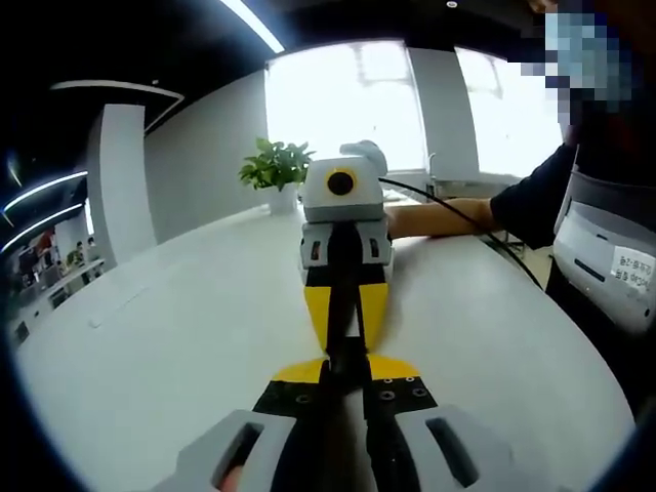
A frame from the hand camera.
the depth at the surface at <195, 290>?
255 millimetres
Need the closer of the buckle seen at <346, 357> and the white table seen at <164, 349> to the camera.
the buckle
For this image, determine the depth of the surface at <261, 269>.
305 millimetres
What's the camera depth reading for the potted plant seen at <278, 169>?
881 millimetres
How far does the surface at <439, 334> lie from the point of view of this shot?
139 millimetres
